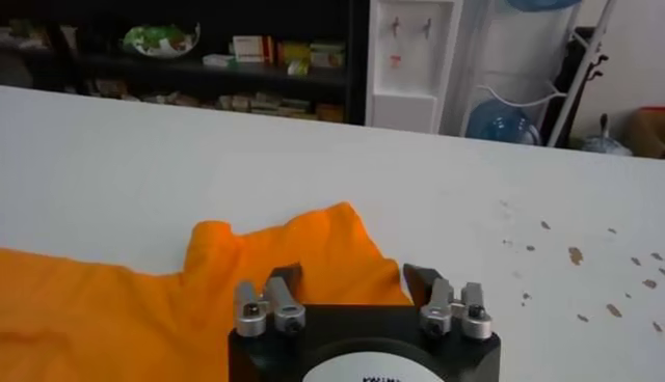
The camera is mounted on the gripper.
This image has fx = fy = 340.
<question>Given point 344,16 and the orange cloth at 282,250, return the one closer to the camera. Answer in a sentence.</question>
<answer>In the comparison between point 344,16 and the orange cloth at 282,250, the closer to the camera is the orange cloth at 282,250.</answer>
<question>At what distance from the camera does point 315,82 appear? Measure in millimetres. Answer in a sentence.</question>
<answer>The estimated depth of point 315,82 from the camera is 1430 mm.</answer>
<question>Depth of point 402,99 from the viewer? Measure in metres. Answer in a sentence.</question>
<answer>The camera is separated from point 402,99 by 1.313 m.</answer>
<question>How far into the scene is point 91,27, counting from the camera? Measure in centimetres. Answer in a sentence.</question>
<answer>The camera sees point 91,27 at a depth of 173.8 cm.</answer>
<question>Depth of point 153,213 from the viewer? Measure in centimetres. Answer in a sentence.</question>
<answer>Point 153,213 is at a depth of 27.8 cm.</answer>
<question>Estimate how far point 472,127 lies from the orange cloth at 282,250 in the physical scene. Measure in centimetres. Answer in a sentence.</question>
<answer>The orange cloth at 282,250 and point 472,127 sit about 137.5 cm from each other.</answer>
